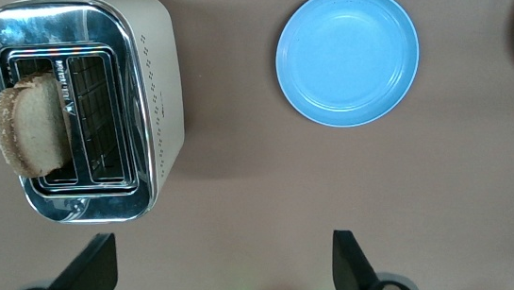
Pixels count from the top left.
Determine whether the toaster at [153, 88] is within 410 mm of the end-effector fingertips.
yes
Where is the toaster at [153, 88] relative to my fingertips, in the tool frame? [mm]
Move the gripper 96 mm to the left, 54 mm up and 240 mm forward.
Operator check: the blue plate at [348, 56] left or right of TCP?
It's right for the blue plate at [348, 56].
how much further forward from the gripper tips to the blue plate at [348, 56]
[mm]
Approx. 370 mm.
